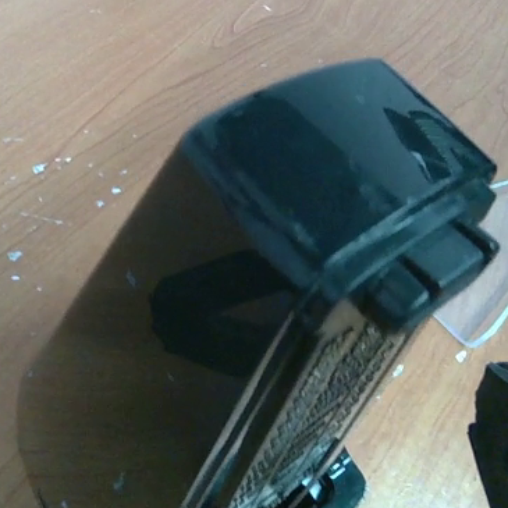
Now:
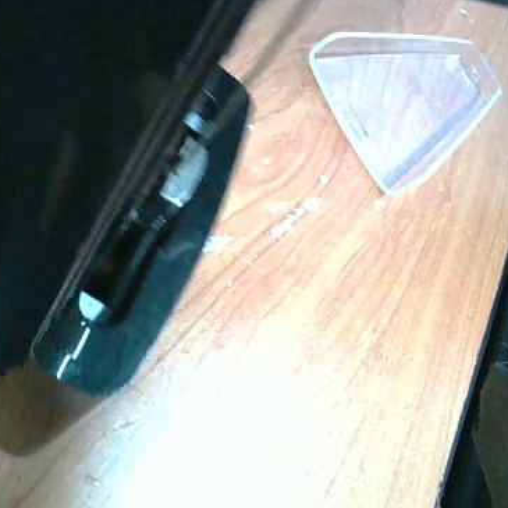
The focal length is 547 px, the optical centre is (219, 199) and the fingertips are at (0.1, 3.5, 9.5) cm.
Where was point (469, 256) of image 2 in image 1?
out of view
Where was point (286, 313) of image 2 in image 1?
[386, 475]
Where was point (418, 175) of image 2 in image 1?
[498, 318]
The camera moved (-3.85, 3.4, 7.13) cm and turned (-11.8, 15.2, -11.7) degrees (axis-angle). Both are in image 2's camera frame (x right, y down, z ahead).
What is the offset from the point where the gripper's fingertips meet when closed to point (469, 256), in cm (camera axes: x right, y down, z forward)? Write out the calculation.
Match in image 1: out of view, so can't triangulate
Estimated depth ≈ 26.7 cm
Right of the camera = (x - centre x) × depth / focal length = (469 - 219) × 26.7 / 547 = 12.2 cm
Down from the camera = (y - centre y) × depth / focal length = (256 - 199) × 26.7 / 547 = 2.8 cm
From the fingertips = (right, down, depth) - fingertips = (12.2, 2.8, 26.7) - (0.1, 3.5, 9.5) = (12.1, -0.7, 17.2) cm
Between the fingers? no
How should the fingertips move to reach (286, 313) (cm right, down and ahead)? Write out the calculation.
Match in image 1: (386, 475)
Lens distortion: small
With the camera's turn undone = (386, 475) rotated by (11.8, -15.2, 11.7) degrees = (188, 350)
Parallax in x = 188 - 286 = -98 px
Pixels from centre = 188 - 219 = -31 px
Depth = (focal length × move right - pixels from centre × move ahead) / parallax = (547 × (-3.85) - (-31) × 7.13) / (-98) = (-2105.95 - (-221.03)) / (-98) = -1884.92 / (-98) = 19.2 cm
Right of the camera = (x - centre x) × depth / focal length = (286 - 219) × 19.2 / 547 = 2.4 cm
Down from the camera = (y - centre y) × depth / focal length = (313 - 199) × 19.2 / 547 = 4.0 cm
From the fingertips = (right, down, depth) - fingertips = (2.4, 4.0, 19.2) - (0.1, 3.5, 9.5) = (2.3, 0.5, 9.7) cm
Between the fingers? no
